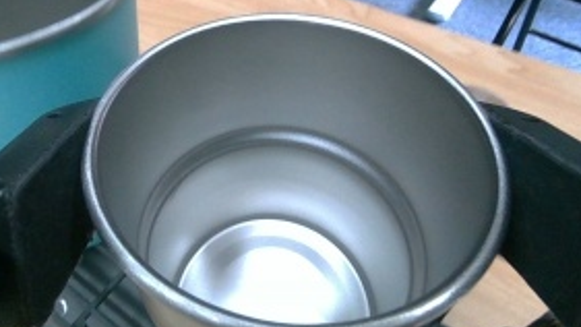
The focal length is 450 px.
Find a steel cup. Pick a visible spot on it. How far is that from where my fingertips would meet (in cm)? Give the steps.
Where the fingertips would meet: pixel (272, 131), depth ≈ 11.2 cm
Steel cup: pixel (296, 199), depth ≈ 13.7 cm
Ahead = object depth − fingertip depth = 13.7 − 11.2 = 2.5 cm
Right of the fingertips ≈ 0.9 cm
Down from the fingertips ≈ 2.2 cm
Straight-line distance = √(ahead² + right² + down²) = √(2.5² + 0.9² + 2.2²) = 3.4 cm
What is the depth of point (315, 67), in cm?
11.5
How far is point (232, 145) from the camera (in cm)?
12.8
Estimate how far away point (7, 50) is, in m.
0.100
